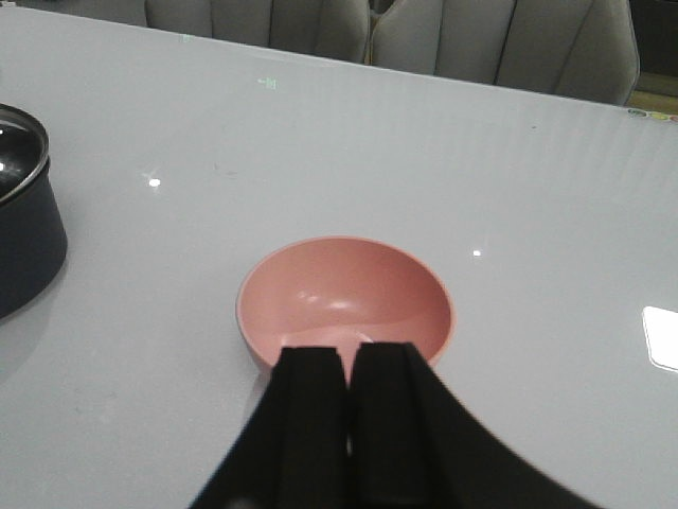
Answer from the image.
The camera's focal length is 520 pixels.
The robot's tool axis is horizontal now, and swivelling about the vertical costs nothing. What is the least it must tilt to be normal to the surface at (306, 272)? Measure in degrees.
about 24°
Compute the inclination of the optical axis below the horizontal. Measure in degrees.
about 39°
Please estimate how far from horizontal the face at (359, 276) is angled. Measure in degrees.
about 66°
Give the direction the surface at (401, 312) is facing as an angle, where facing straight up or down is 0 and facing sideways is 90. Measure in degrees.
about 53°
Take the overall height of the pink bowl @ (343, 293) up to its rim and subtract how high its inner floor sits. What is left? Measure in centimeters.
about 5.1cm
